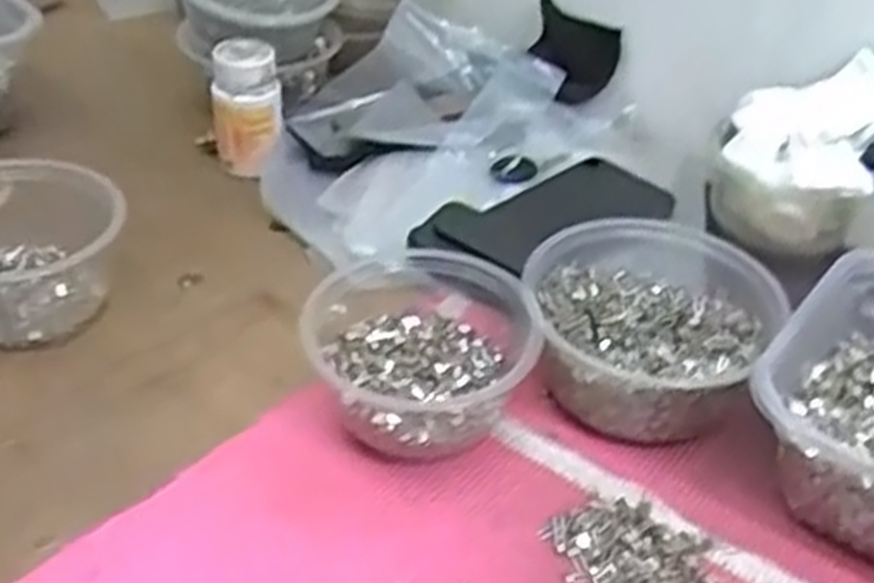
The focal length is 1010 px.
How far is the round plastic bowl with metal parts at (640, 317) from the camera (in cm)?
55.7
